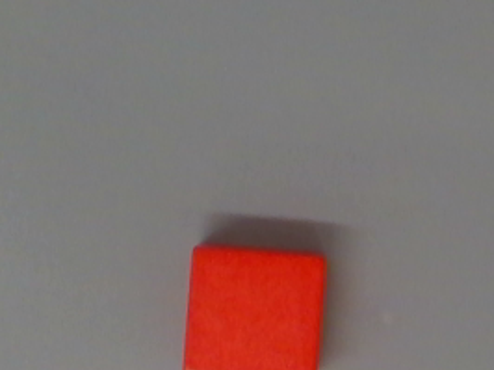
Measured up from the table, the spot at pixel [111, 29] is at 0.0 centimetres.
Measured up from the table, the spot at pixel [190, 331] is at 2.0 centimetres.
